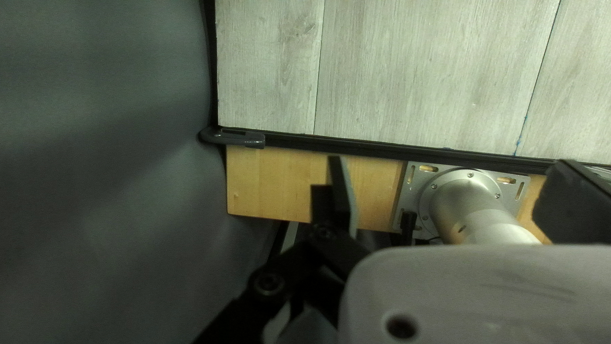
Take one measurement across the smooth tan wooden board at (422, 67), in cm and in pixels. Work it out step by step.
True size ≈ 30.4 cm
Edges: (320, 58), (536, 77)
Size in pixels = sqrt((536 - 320)^2 + (77 - 58)^2) = 217 px
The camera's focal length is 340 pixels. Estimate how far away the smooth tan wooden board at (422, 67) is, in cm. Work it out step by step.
Distance from the camera = focal length * true size / size in pixels = 340 * 30.4 / 217 = 47.6 cm
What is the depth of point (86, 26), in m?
0.30
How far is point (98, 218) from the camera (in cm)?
31.9
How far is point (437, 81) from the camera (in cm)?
49.6
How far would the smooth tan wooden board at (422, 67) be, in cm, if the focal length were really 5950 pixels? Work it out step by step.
Distance from the camera = focal length * true size / size in pixels = 5950 * 30.4 / 217 = 833.5 cm
